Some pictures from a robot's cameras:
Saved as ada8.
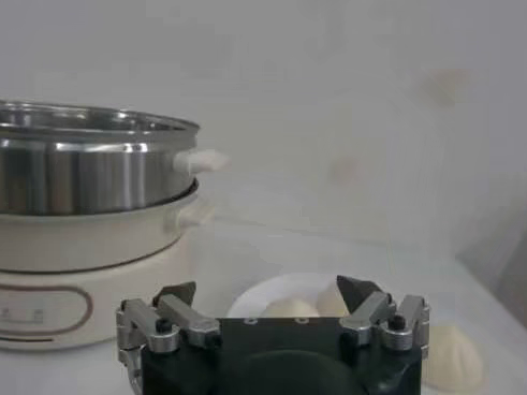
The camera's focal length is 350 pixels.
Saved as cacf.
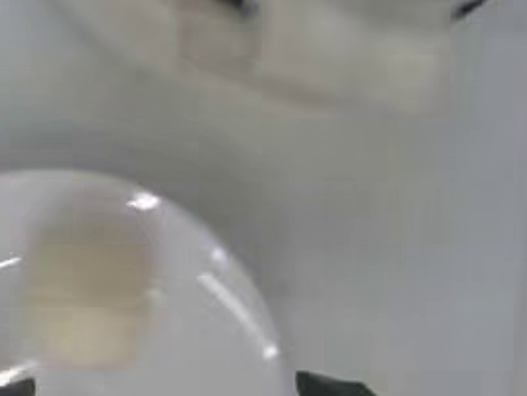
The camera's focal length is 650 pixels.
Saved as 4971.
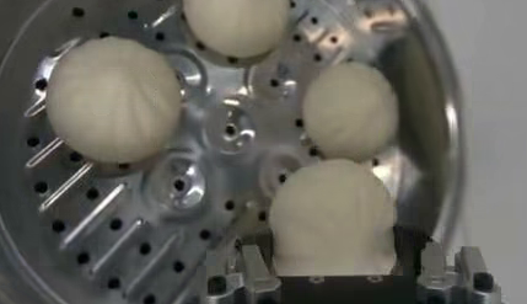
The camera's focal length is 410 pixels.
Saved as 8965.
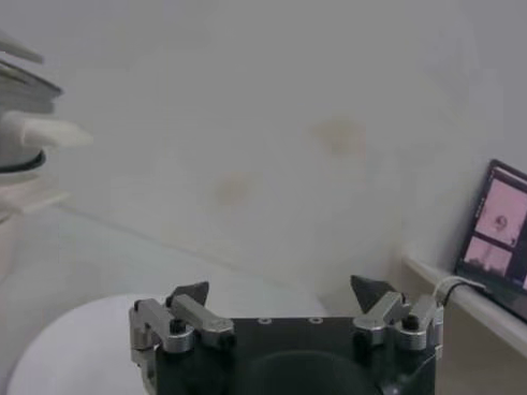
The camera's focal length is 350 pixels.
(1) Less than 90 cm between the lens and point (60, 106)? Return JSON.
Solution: {"answer": true}
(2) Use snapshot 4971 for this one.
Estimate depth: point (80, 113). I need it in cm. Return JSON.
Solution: {"answer_cm": 23}
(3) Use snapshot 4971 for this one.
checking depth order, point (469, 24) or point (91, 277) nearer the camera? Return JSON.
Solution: {"answer": "point (91, 277)"}
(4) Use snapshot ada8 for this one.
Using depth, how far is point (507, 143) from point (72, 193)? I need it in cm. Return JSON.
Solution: {"answer_cm": 72}
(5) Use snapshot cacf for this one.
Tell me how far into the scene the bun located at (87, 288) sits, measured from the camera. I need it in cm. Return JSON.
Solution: {"answer_cm": 38}
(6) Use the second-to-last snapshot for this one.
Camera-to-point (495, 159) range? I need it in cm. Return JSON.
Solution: {"answer_cm": 40}
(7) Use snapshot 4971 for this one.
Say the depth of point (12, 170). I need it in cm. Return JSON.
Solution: {"answer_cm": 25}
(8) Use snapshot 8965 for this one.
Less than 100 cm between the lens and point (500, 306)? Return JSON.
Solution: {"answer": true}
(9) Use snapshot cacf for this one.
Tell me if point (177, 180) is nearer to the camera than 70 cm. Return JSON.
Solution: {"answer": true}
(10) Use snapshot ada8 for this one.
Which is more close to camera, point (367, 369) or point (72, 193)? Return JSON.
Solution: {"answer": "point (367, 369)"}
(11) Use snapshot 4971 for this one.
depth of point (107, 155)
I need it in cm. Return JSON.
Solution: {"answer_cm": 25}
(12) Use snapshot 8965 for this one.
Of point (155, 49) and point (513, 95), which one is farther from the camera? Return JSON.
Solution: {"answer": "point (513, 95)"}
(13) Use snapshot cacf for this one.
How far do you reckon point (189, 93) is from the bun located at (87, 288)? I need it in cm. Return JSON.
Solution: {"answer_cm": 14}
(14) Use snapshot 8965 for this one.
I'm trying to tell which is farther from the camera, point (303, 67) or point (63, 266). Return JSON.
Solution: {"answer": "point (303, 67)"}
